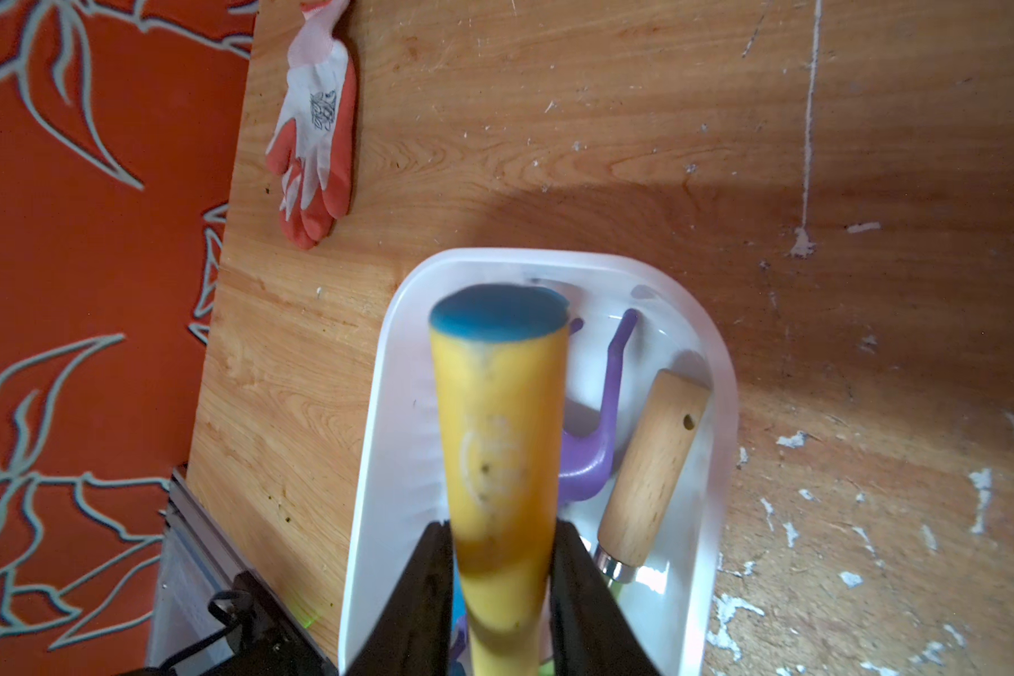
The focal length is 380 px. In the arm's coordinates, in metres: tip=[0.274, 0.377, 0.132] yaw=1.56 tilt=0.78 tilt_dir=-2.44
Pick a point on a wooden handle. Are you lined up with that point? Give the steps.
Wooden handle: pixel (664, 435)
Going straight down, the gripper lands at: (620, 469)
Error right in the image ≈ 0.019 m
Error up in the image ≈ 0.015 m
Image right, in the arm's axes = (cos(yaw), sin(yaw)) = (cos(1.56), sin(1.56)) = (0.011, 1.000)
Image up, in the arm's axes = (-sin(yaw), cos(yaw)) = (-1.000, 0.011)
Move = error right × image right + error up × image up = 0.019 × (0.011, 1.000) + 0.015 × (-1.000, 0.011) = (-0.015, 0.019) m
Goal = tip + move = (0.274, 0.377) + (-0.015, 0.019) = (0.259, 0.396) m
Length of the move = √((-0.015)² + 0.019²) = 0.024 m
Lined up (within 0.02 m)? 0.024 ≥ 0.02, so no
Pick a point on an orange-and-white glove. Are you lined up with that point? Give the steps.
Orange-and-white glove: pixel (307, 156)
Going straight down, the gripper lands at: (620, 469)
Error right in the image ≈ -0.264 m
Error up in the image ≈ 0.212 m
Image right, in the arm's axes = (cos(yaw), sin(yaw)) = (cos(1.56), sin(1.56)) = (0.011, 1.000)
Image up, in the arm's axes = (-sin(yaw), cos(yaw)) = (-1.000, 0.011)
Move = error right × image right + error up × image up = -0.264 × (0.011, 1.000) + 0.212 × (-1.000, 0.011) = (-0.215, -0.262) m
Goal = tip + move = (0.274, 0.377) + (-0.215, -0.262) = (0.059, 0.115) m
Length of the move = √((-0.215)² + (-0.262)²) = 0.339 m
Lined up (within 0.02 m)? 0.339 ≥ 0.02, so no
